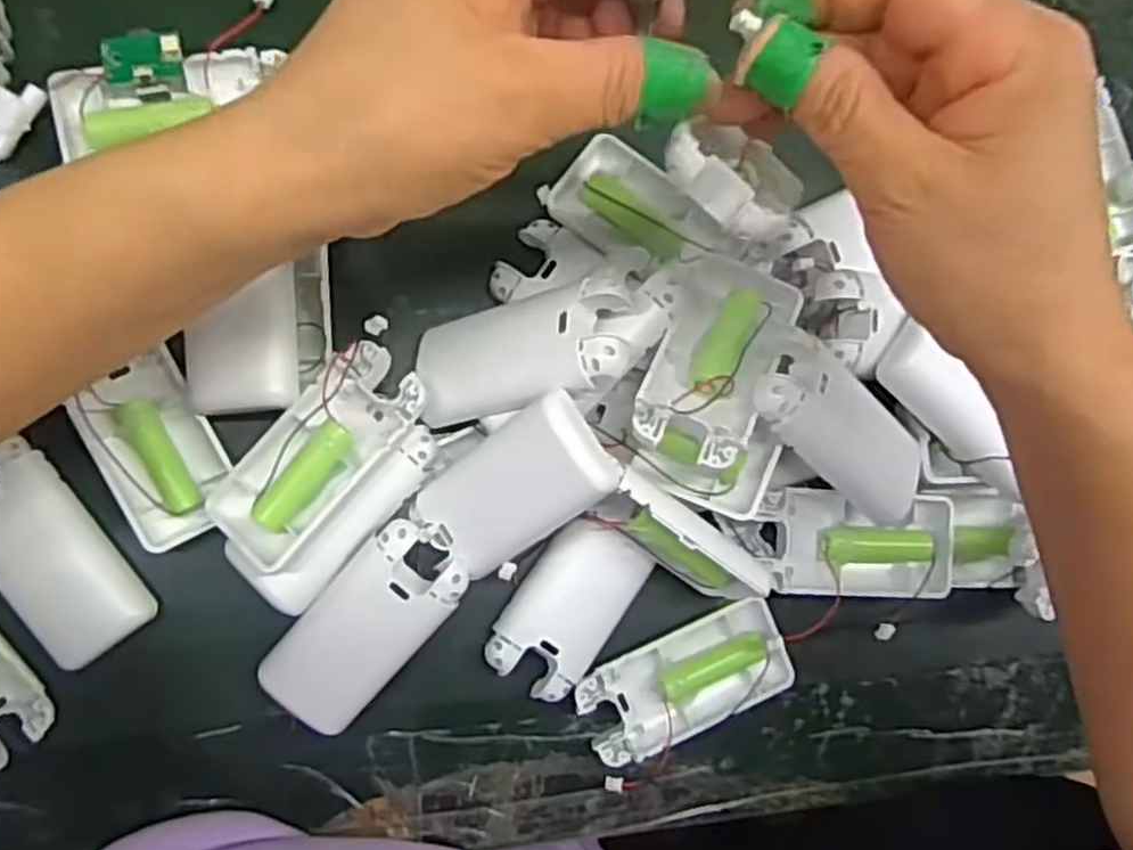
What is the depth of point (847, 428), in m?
0.344
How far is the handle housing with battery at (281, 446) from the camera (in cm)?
35.1
